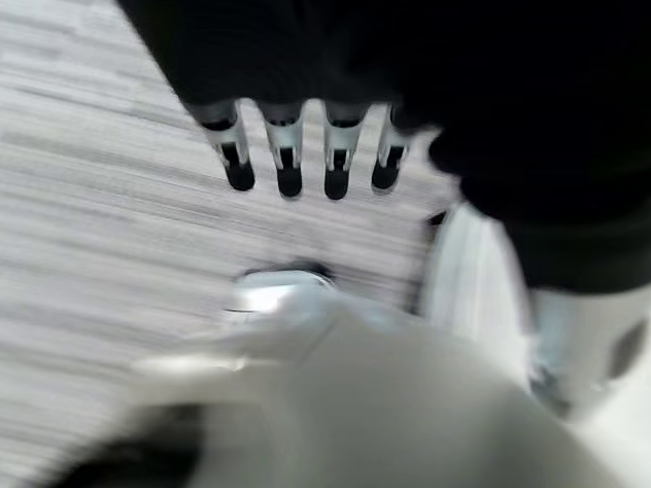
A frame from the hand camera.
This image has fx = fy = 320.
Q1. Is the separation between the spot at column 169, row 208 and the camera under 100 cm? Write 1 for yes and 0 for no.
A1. 1

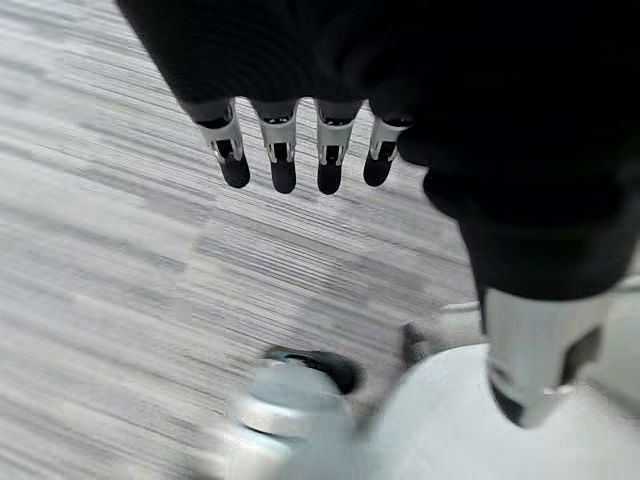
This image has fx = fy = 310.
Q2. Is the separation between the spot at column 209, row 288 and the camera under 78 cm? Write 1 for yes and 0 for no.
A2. 1

